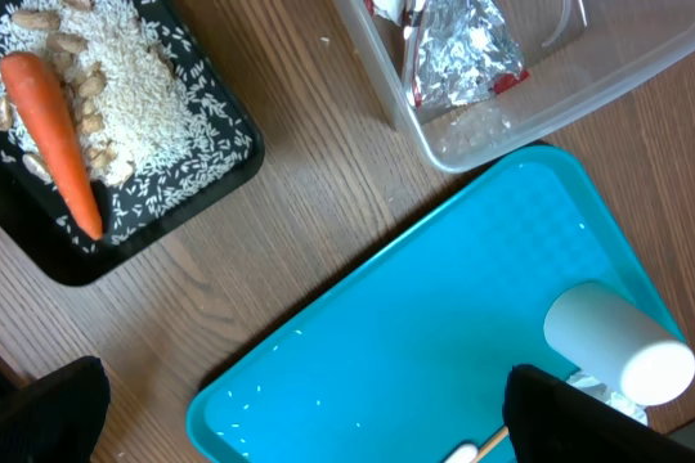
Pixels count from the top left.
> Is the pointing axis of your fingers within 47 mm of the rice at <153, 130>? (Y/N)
N
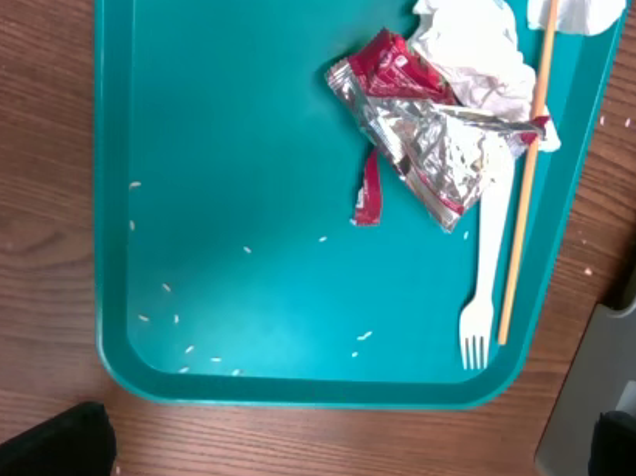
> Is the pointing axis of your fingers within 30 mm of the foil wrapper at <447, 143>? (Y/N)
N
